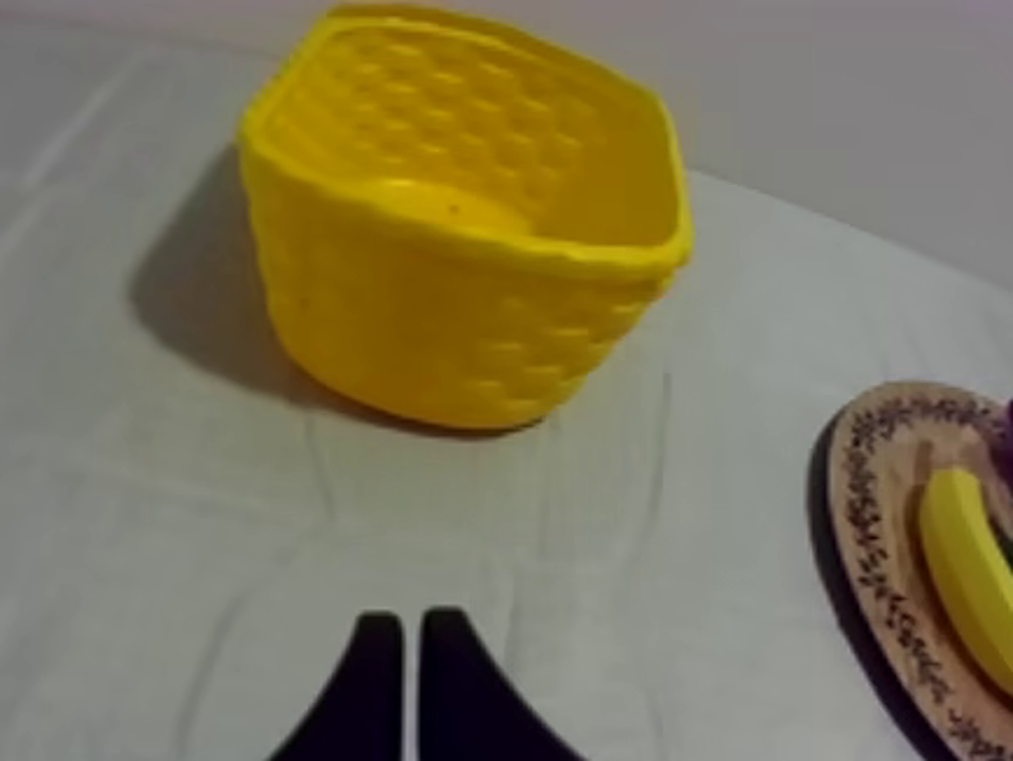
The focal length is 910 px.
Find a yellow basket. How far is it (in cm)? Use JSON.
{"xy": [435, 327], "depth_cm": 34.8}
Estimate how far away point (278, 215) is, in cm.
33.7
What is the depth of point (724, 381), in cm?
48.3
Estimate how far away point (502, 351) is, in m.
0.357
